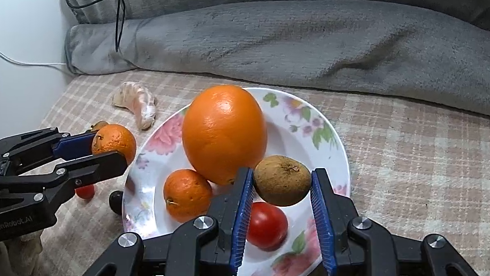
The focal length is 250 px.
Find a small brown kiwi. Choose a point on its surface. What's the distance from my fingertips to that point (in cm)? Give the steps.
Where the fingertips would meet: at (281, 180), depth ≈ 12.9 cm
Small brown kiwi: at (283, 180), depth ≈ 11.8 cm
Forward = object depth - fingertip depth = 11.8 - 12.9 = -1.1 cm
Right of the fingertips ≈ 0.1 cm
Down from the fingertips ≈ -0.3 cm
Distance = √(forward² + right² + down²) = √((-1.1)² + 0.1² + (-0.3)²) = 1.1 cm
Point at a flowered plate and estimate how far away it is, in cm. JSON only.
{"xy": [301, 134], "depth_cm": 19.8}
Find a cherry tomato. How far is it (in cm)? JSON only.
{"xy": [83, 195], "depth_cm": 20.6}
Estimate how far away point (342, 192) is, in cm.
15.0
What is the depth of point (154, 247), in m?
0.07
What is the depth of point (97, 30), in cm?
38.9
